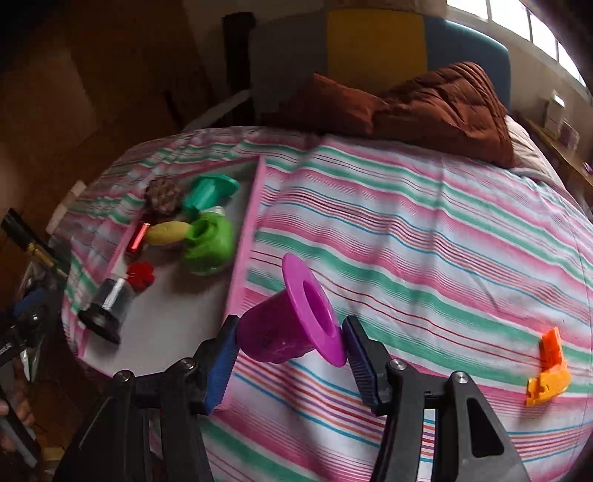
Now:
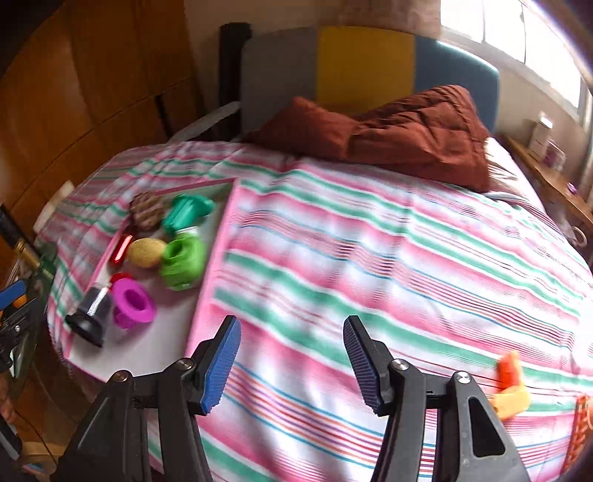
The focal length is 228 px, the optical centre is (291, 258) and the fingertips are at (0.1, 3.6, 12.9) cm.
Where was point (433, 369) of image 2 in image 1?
[482, 348]
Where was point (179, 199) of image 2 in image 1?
[200, 179]
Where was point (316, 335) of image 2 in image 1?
[364, 315]
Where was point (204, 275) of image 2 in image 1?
[235, 257]
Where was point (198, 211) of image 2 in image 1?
[221, 191]
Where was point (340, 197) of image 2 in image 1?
[372, 172]
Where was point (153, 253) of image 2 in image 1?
[175, 234]
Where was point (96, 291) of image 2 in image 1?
[111, 283]
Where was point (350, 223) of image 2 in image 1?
[387, 197]
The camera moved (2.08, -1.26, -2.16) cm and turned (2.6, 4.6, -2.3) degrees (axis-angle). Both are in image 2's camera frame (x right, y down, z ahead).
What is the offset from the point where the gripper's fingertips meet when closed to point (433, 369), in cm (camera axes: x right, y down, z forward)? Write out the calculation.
Same point in image 1: (482, 348)
Lens distortion: too large to triangulate
Depth by eye: about 16.8 cm
Right of the camera: about 13.6 cm
Down from the camera: about 10.6 cm
From the fingertips = (right, down, depth) - fingertips = (13.6, 10.6, 16.8) - (0.1, 3.6, 12.9) = (13.5, 7.0, 3.9) cm
Between the fingers? no
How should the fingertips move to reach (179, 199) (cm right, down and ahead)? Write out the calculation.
Same point in image 1: (200, 179)
Lens distortion: too large to triangulate
Depth by eye: about 28.8 cm
Right of the camera: about -15.8 cm
Down from the camera: about -8.4 cm
From the fingertips = (right, down, depth) - fingertips = (-15.8, -8.4, 28.8) - (0.1, 3.6, 12.9) = (-15.9, -12.0, 15.9) cm
Between the fingers? no
